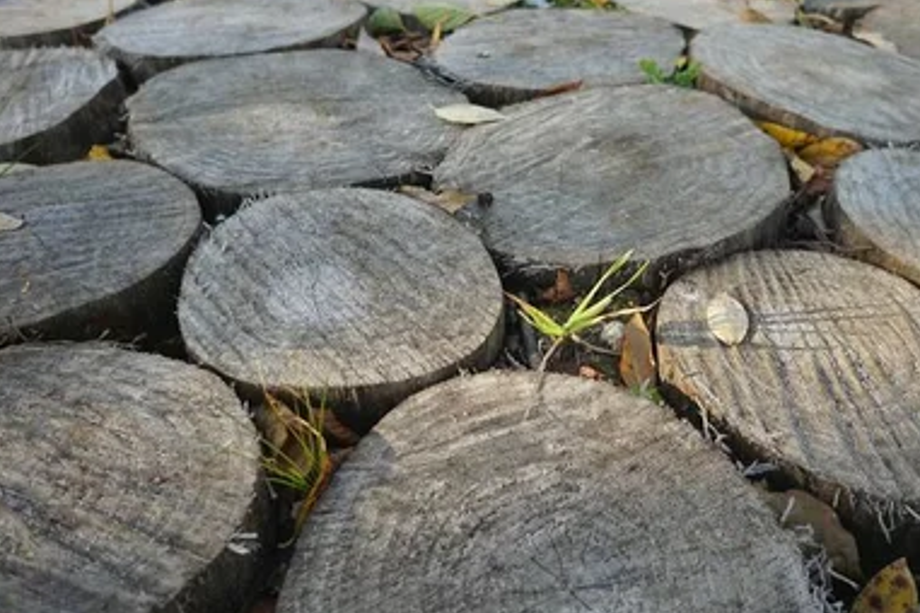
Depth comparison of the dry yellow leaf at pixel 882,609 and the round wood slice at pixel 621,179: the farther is the round wood slice.
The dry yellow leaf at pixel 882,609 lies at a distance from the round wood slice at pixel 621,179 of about 288 mm.
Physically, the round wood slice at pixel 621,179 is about 229 mm in length.
